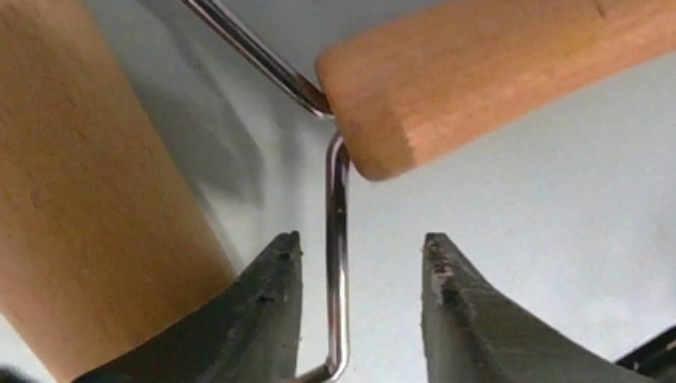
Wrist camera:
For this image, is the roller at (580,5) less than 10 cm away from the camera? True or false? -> False.
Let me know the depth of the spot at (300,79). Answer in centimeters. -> 14.5 cm.
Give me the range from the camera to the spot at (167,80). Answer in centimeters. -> 14.2 cm.
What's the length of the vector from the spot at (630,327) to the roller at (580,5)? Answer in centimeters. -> 11.1 cm.
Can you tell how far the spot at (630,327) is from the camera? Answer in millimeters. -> 199 mm.
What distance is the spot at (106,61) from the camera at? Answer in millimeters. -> 114 mm.
